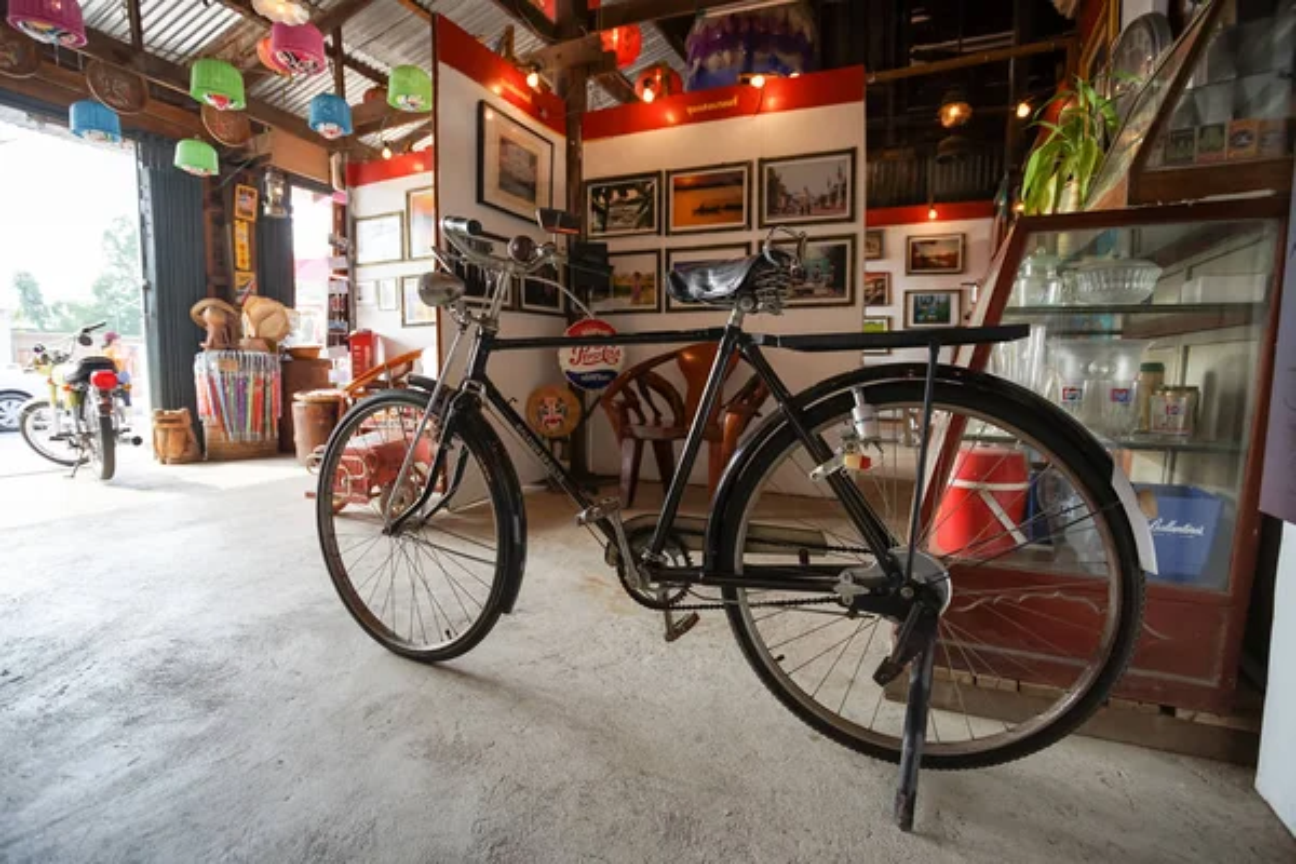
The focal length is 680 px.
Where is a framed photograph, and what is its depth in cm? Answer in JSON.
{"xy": [513, 165], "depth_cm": 360.0}
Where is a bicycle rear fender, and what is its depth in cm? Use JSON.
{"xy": [942, 376], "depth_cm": 124.2}
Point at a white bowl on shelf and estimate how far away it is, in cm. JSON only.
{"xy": [1113, 281], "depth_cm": 161.3}
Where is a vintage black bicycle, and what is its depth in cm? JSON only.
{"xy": [804, 530], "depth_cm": 150.0}
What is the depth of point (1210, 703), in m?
1.390
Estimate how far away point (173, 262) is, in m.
5.264
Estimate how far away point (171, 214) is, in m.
5.236
